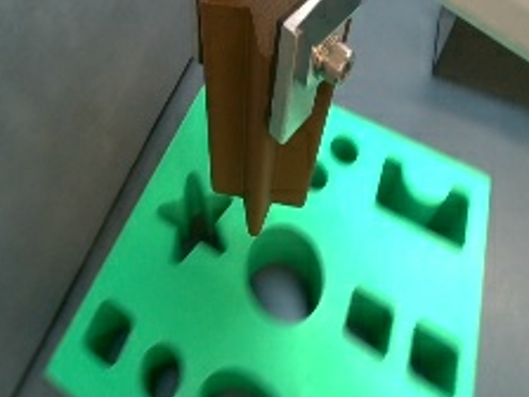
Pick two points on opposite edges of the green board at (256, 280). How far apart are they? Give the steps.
Actual span ≈ 25.0 cm
Opposite edges: (101, 268), (480, 299)
Apparent span = √((480 - 101)² + (299 - 268)²) = 380 px
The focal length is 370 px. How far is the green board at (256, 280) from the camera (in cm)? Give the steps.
Distance from the camera = focal length · actual span / apparent span = 370 · 25.0 / 380 = 24.3 cm
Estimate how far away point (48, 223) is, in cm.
28.4
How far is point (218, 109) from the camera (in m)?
0.160
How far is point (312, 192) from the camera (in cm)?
27.3
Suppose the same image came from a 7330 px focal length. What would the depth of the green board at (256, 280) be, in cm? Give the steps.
Distance from the camera = focal length · actual span / apparent span = 7330 · 25.0 / 380 = 482.2 cm
